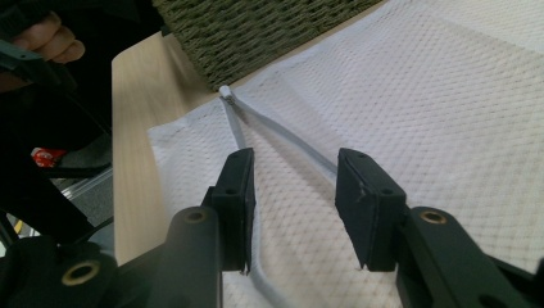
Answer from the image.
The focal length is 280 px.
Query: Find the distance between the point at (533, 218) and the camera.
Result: Approximately 14.5cm.
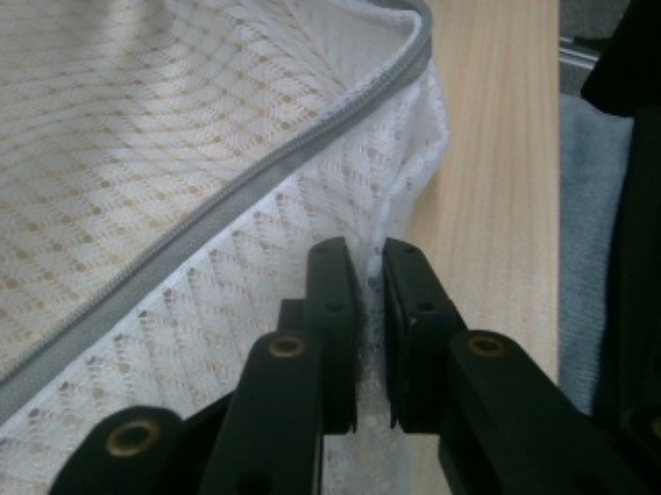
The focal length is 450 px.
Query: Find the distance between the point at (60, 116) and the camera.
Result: Approximately 13.8cm.
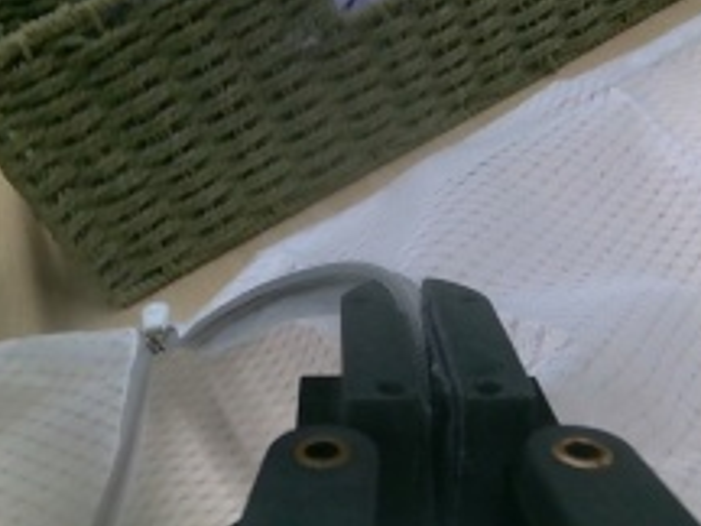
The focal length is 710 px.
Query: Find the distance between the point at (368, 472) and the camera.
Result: Approximately 6.7cm.
